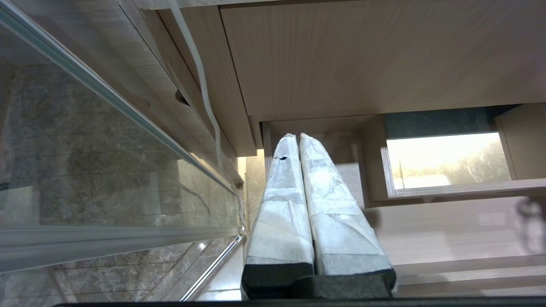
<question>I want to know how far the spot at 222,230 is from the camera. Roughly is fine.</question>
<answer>~65 centimeters</answer>
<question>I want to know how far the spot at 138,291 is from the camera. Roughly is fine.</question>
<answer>~85 centimeters</answer>
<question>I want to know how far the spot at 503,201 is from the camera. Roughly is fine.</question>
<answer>~70 centimeters</answer>
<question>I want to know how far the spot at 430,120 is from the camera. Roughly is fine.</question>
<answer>~78 centimeters</answer>
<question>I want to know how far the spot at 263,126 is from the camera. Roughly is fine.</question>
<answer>~63 centimeters</answer>
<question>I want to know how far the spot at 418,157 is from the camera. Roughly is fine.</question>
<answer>~75 centimeters</answer>
